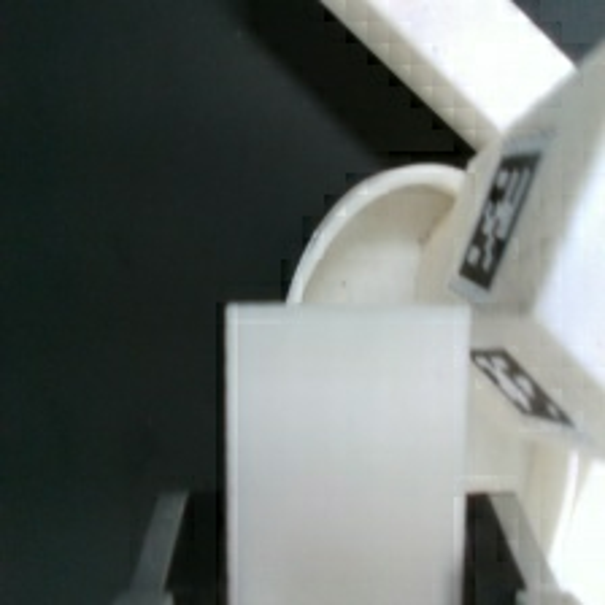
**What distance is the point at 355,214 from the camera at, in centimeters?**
Approximately 15.3 cm.

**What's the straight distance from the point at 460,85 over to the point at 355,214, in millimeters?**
Approximately 42 mm.

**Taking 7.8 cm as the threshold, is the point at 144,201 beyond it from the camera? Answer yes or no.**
Yes.

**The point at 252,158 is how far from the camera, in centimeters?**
Approximately 16.2 cm.

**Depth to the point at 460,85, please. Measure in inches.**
Approximately 5.1 in.

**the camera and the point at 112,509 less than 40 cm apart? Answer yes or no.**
Yes.

